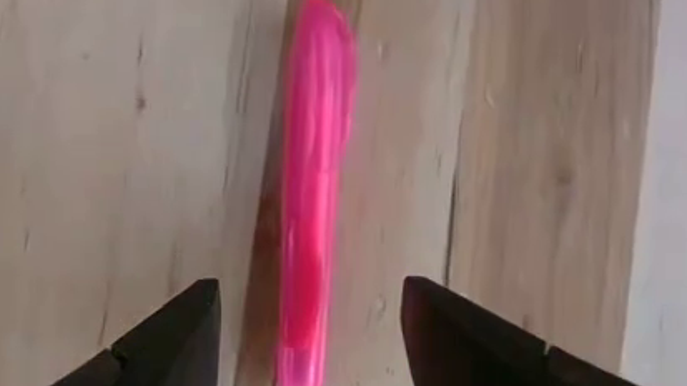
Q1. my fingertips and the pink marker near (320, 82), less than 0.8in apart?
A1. No.

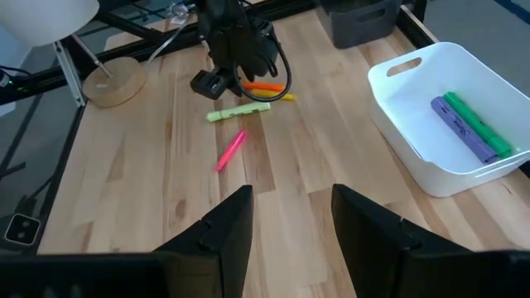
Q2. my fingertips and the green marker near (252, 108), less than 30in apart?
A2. Yes.

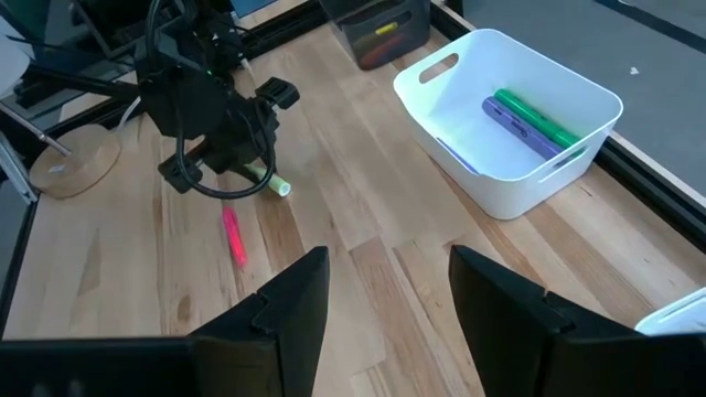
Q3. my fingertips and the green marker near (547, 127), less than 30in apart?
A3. Yes.

